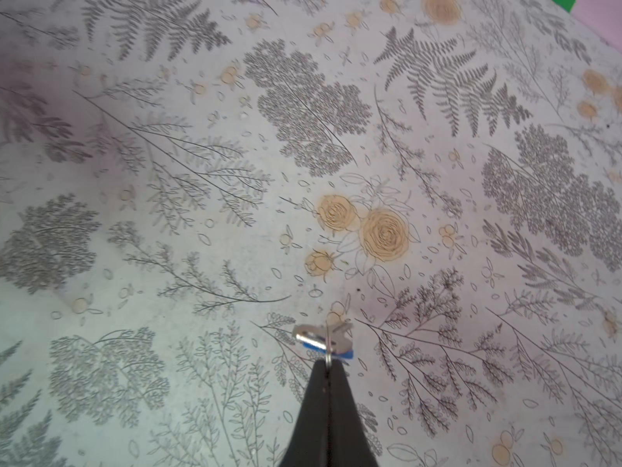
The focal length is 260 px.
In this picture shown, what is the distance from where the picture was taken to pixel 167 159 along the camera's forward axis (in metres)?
0.203

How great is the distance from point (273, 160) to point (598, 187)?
292 millimetres

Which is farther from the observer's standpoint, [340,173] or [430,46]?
[430,46]

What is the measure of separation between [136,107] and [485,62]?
1.044 ft

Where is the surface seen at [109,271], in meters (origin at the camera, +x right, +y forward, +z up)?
(-0.133, 0.183, -0.023)

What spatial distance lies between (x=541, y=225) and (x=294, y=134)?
220 millimetres

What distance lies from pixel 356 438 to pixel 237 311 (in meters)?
0.133

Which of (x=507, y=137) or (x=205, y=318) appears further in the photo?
(x=507, y=137)

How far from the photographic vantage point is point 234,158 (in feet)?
0.677

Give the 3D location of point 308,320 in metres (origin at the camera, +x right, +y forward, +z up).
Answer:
(-0.001, 0.182, -0.056)

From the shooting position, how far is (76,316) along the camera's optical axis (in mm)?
176

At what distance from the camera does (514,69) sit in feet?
0.804

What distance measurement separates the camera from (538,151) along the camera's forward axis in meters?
0.225

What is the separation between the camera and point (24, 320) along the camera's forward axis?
0.572 ft

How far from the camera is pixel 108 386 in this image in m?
0.169

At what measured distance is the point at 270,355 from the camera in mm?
176

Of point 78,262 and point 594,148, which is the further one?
point 594,148
